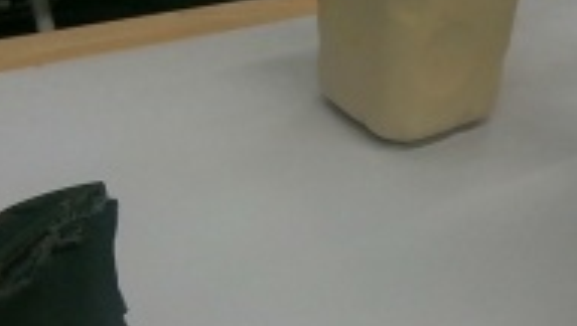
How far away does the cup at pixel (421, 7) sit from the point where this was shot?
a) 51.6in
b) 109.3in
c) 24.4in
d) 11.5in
d) 11.5in
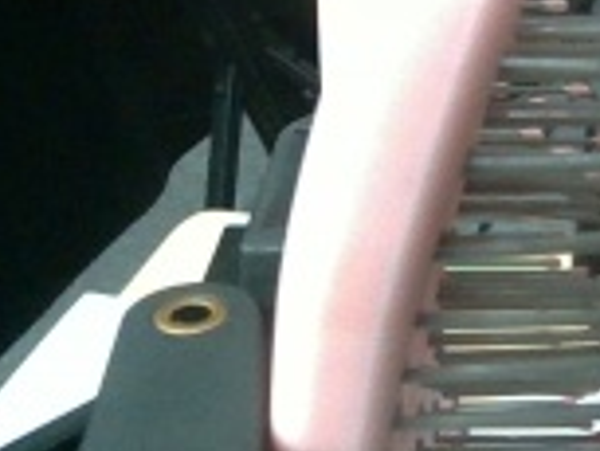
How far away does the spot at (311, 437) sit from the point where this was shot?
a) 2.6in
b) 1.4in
a) 2.6in
